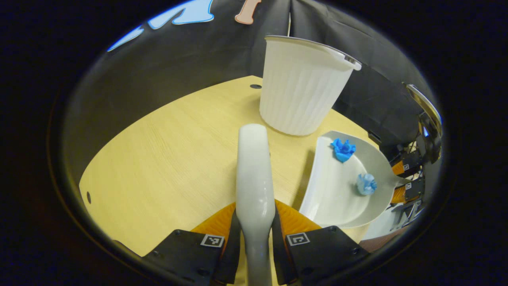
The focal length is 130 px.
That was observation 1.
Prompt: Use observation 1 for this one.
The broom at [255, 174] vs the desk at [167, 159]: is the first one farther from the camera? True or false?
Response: False

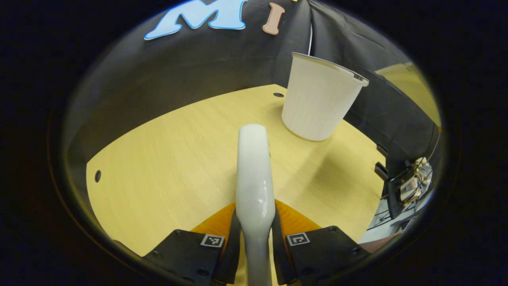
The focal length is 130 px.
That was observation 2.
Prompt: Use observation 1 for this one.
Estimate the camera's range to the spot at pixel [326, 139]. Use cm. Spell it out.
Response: Thirty-one centimetres

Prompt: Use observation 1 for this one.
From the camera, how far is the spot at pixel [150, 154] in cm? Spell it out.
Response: Twenty-five centimetres

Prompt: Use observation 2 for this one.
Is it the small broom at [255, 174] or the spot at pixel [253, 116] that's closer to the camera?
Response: The small broom at [255, 174]

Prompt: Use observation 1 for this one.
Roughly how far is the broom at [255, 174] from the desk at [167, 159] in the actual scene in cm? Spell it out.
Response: Twenty-four centimetres

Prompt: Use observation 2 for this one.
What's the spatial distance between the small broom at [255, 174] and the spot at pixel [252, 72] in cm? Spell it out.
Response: Seventy centimetres

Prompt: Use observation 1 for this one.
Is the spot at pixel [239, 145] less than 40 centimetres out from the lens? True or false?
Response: True

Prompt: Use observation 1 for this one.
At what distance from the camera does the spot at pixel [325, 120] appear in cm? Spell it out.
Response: Forty-two centimetres

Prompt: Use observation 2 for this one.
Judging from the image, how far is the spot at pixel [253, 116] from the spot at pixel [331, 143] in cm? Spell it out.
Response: Thirty-one centimetres

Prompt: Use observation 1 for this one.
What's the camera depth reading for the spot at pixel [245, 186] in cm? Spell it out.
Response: Twelve centimetres

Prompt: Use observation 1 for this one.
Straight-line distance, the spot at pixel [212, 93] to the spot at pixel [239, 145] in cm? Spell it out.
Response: Forty-four centimetres

